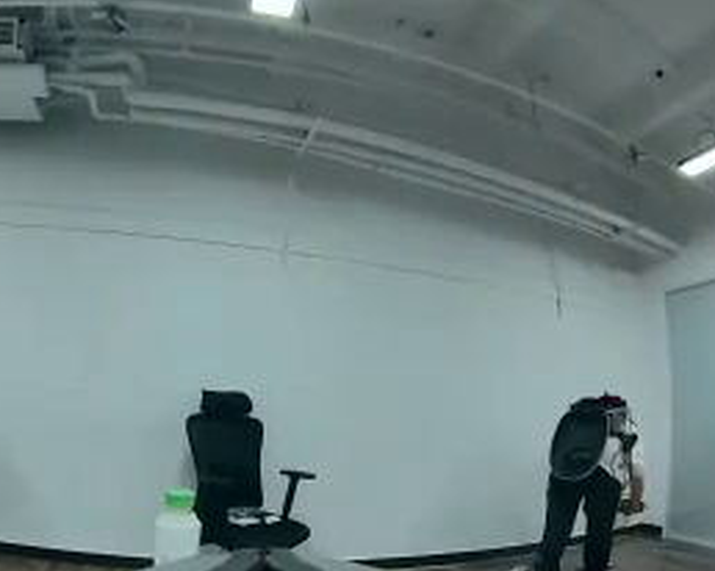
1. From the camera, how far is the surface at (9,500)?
173.0 centimeters
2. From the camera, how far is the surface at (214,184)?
279.0 centimeters
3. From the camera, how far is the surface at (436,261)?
336.1 centimeters
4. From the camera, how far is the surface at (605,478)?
231.4 centimeters
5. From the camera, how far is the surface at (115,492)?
201.3 centimeters
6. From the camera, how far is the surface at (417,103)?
339.9 centimeters
